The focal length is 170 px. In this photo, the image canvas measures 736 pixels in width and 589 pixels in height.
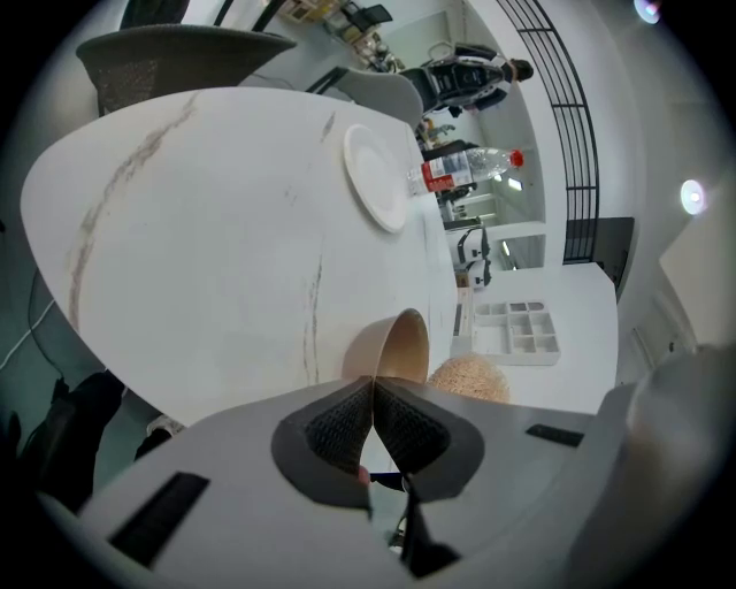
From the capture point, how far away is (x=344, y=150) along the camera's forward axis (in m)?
0.147

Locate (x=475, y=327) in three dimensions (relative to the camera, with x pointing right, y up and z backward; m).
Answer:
(1.608, -0.530, -2.385)

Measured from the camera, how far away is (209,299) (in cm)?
7.0

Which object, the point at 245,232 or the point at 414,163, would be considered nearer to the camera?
the point at 245,232

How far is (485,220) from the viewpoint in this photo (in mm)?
5738

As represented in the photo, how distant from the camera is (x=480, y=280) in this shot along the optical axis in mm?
2794

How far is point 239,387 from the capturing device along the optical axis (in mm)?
77

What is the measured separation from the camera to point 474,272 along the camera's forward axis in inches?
108.67

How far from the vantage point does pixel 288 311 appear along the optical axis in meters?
0.107

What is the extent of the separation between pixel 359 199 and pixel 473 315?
234.7 cm

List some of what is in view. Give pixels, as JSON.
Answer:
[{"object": "bowl", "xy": [399, 346]}]

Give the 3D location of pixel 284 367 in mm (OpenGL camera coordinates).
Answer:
(-55, -49, -102)

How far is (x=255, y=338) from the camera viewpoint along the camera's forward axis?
0.089 meters

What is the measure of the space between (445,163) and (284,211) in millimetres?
301

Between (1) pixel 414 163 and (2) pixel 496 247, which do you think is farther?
(2) pixel 496 247

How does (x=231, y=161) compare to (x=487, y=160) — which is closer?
(x=231, y=161)

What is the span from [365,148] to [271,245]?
18.7cm

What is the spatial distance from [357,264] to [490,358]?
97.68 inches
